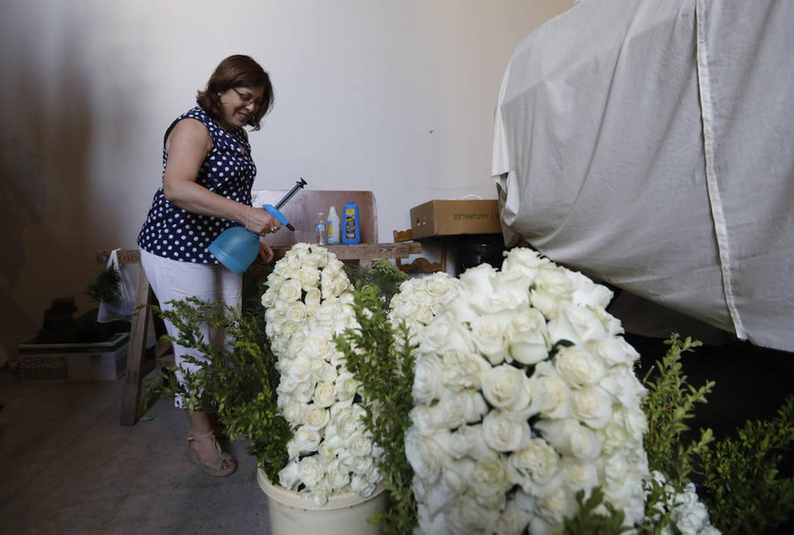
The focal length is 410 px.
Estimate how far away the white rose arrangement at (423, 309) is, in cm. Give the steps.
Opposite edges: (457, 278), (410, 344)
Physical size ≈ 12.7 cm
Size in pixels = √((457 - 410)² + (344 - 278)²) = 81 px
Depth = focal length · physical size / size in pixels = 410 · 12.7 / 81 = 64.3 cm
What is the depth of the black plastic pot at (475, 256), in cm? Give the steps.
Opposite edges: (452, 250), (505, 249)
Physical size ≈ 31.4 cm
Size in pixels = √((505 - 452)² + (250 - 249)²) = 53 px
Depth = focal length · physical size / size in pixels = 410 · 31.4 / 53 = 242.9 cm
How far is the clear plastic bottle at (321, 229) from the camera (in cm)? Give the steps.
Opposite edges: (320, 212), (322, 245)
Physical size ≈ 18.1 cm
Size in pixels = √((322 - 320)² + (245 - 212)²) = 33 px
Depth = focal length · physical size / size in pixels = 410 · 18.1 / 33 = 224.9 cm
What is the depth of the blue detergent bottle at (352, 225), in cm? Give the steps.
Opposite edges: (351, 200), (350, 245)
Physical size ≈ 24.3 cm
Size in pixels = √((351 - 350)² + (245 - 200)²) = 45 px
Depth = focal length · physical size / size in pixels = 410 · 24.3 / 45 = 221.4 cm
